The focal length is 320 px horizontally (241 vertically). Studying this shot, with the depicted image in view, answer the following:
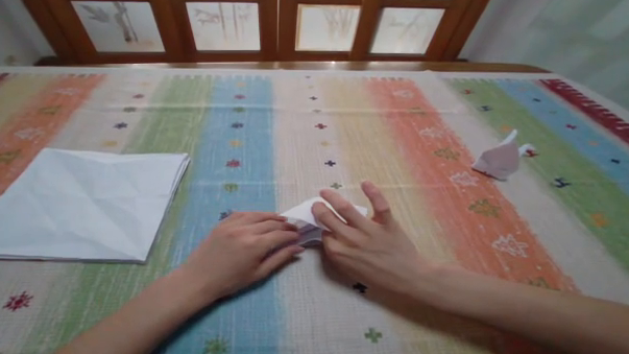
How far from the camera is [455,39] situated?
2.23 meters

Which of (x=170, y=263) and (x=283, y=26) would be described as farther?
(x=283, y=26)

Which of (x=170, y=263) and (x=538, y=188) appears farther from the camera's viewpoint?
(x=538, y=188)

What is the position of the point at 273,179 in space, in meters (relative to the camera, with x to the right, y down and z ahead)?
(-0.060, 0.005, 0.463)

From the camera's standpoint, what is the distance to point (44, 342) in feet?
0.92

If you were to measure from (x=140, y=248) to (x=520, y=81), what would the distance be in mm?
906

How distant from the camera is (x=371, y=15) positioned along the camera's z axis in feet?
6.51

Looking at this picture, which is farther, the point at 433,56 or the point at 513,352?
the point at 433,56

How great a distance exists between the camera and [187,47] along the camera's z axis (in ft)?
6.55

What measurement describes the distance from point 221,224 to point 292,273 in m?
0.11

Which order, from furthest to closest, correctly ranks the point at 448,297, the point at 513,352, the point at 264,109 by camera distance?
1. the point at 264,109
2. the point at 513,352
3. the point at 448,297

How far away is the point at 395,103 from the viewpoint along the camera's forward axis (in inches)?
25.94

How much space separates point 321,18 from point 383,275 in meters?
2.12

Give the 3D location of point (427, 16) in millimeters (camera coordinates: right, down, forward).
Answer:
(694, -1328, 2063)

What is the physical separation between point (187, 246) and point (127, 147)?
253 millimetres

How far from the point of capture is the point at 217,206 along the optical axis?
0.42 meters

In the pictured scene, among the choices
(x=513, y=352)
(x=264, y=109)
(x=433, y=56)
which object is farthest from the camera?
(x=433, y=56)

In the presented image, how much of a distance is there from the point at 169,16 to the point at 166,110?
1742mm

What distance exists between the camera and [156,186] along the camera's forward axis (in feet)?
1.35

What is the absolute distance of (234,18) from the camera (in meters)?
1.86

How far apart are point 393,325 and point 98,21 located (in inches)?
91.99

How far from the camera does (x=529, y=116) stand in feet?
2.20

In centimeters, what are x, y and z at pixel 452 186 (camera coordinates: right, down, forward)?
(19.9, 1.8, 48.9)
